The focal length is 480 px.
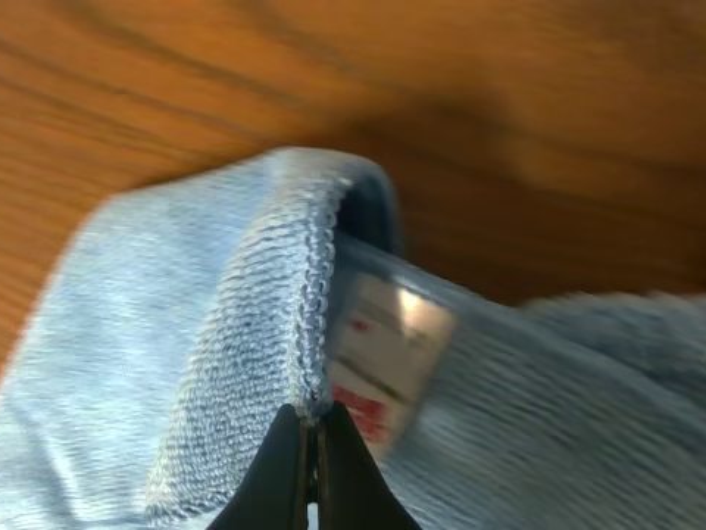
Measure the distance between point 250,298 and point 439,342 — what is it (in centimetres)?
4.9

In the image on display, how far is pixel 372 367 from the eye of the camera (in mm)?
128

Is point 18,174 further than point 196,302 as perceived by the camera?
Yes

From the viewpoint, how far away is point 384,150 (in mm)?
135

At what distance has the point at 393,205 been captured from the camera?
0.13 meters

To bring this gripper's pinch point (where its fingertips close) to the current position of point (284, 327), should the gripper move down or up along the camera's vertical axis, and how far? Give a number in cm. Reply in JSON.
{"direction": "up", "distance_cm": 1.9}

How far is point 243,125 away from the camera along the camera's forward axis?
0.14 meters

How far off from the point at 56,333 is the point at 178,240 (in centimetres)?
6.0

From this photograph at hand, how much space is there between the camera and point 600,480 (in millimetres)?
118

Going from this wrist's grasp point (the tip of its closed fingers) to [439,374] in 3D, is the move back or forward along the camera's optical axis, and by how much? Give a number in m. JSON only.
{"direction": "forward", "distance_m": 0.031}

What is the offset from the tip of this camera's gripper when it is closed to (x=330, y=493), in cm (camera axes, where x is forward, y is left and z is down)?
(-3.3, -0.7, -0.5)

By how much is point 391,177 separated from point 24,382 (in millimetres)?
151

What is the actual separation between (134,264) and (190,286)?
0.074ft

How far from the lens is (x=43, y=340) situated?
0.16 meters

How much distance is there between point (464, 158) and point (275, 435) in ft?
0.29

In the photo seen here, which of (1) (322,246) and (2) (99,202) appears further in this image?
(2) (99,202)

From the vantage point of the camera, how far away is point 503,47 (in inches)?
4.95

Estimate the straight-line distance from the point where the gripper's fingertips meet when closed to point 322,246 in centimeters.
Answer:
4.2

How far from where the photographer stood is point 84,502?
16.0 cm

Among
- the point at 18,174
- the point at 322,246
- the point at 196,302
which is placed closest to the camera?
the point at 322,246

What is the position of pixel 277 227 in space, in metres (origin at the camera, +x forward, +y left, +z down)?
(0.114, 0.018, -0.009)

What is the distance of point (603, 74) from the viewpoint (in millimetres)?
121

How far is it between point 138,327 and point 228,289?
54 millimetres

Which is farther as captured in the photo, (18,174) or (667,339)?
(18,174)

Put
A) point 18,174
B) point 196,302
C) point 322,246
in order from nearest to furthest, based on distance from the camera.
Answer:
point 322,246 → point 196,302 → point 18,174

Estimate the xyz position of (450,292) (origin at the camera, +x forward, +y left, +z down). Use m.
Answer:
(0.126, -0.025, 0.007)

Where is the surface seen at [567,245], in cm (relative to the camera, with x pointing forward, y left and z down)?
(12.5, -5.3, -0.5)
